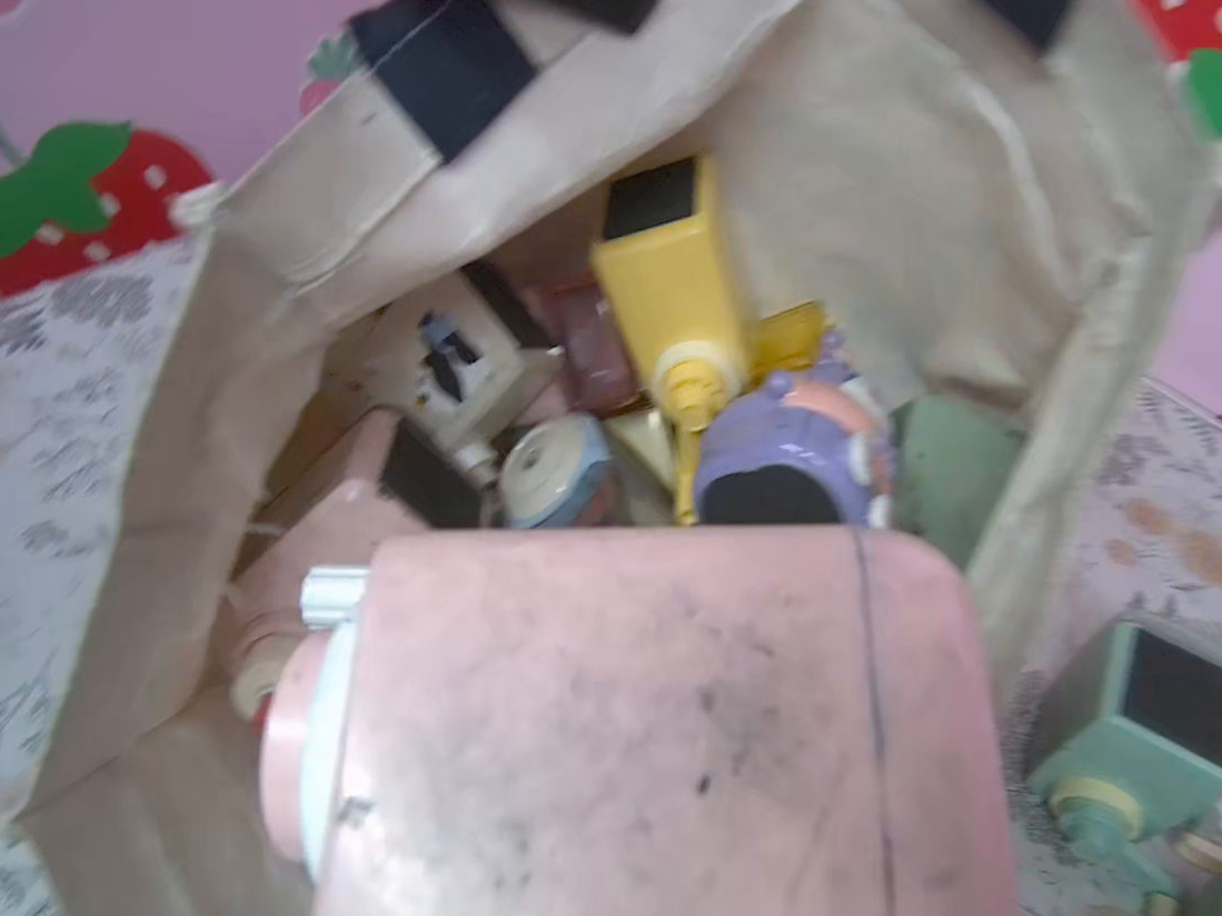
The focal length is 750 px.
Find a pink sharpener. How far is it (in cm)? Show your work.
Location: (636, 843)
Opposite edges: (314, 872), (1010, 858)
Size in pixels = √((1010 - 314)² + (872 - 858)²) = 696 px
Physical size ≈ 6.1 cm
Distance = focal length · physical size / size in pixels = 750 · 6.1 / 696 = 6.6 cm
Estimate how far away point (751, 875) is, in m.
0.07
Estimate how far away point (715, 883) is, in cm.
6.5
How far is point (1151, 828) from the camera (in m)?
0.33
